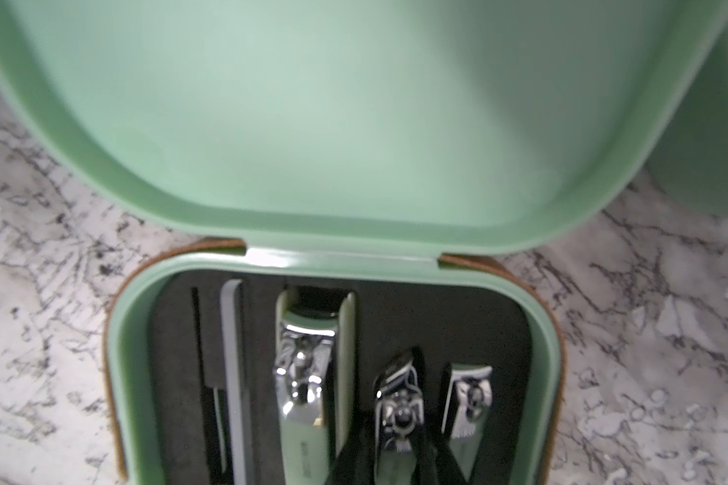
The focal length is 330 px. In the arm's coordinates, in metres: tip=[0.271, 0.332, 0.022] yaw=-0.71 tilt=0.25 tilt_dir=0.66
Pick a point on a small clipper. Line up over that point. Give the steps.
Small clipper: at (468, 408)
Spot straight below the gripper: (397, 416)
Error right in the picture ≈ 0.017 m
Error up in the picture ≈ 0.015 m
Picture right, in the arm's axes = (cos(yaw), sin(yaw)) = (cos(-0.71), sin(-0.71)) = (0.758, -0.652)
Picture up, in the arm's axes = (-sin(yaw), cos(yaw)) = (0.652, 0.758)
Move = error right × picture right + error up × picture up = 0.017 × (0.758, -0.652) + 0.015 × (0.652, 0.758) = (0.023, 0.000) m
New position = tip + move = (0.271, 0.332) + (0.023, 0.000) = (0.294, 0.332) m
Length of the move = √(0.023² + 0.000²) = 0.023 m
Lined up to begin with (within 0.02 m)? 0.023 ≥ 0.02, so no
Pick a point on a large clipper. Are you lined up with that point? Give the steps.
Large clipper: at (307, 403)
Spot straight below the gripper: (397, 416)
Error right in the picture ≈ -0.024 m
Error up in the picture ≈ 0.020 m
Picture right, in the arm's axes = (cos(yaw), sin(yaw)) = (cos(-0.71), sin(-0.71)) = (0.758, -0.652)
Picture up, in the arm's axes = (-sin(yaw), cos(yaw)) = (0.652, 0.758)
Move = error right × picture right + error up × picture up = -0.024 × (0.758, -0.652) + 0.020 × (0.652, 0.758) = (-0.005, 0.031) m
New position = tip + move = (0.271, 0.332) + (-0.005, 0.031) = (0.266, 0.363) m
Length of the move = √((-0.005)² + 0.031²) = 0.031 m
Lined up (within 0.02 m)? 0.031 ≥ 0.02, so no
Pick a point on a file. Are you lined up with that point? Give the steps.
File: at (236, 403)
Spot straight below the gripper: (397, 416)
Error right in the picture ≈ -0.044 m
Error up in the picture ≈ 0.016 m
Picture right, in the arm's axes = (cos(yaw), sin(yaw)) = (cos(-0.71), sin(-0.71)) = (0.758, -0.652)
Picture up, in the arm's axes = (-sin(yaw), cos(yaw)) = (0.652, 0.758)
Move = error right × picture right + error up × picture up = -0.044 × (0.758, -0.652) + 0.016 × (0.652, 0.758) = (-0.023, 0.041) m
New position = tip + move = (0.271, 0.332) + (-0.023, 0.041) = (0.248, 0.373) m
Length of the move = √((-0.023)² + 0.041²) = 0.047 m
Lined up (within 0.02 m)? 0.047 ≥ 0.02, so no
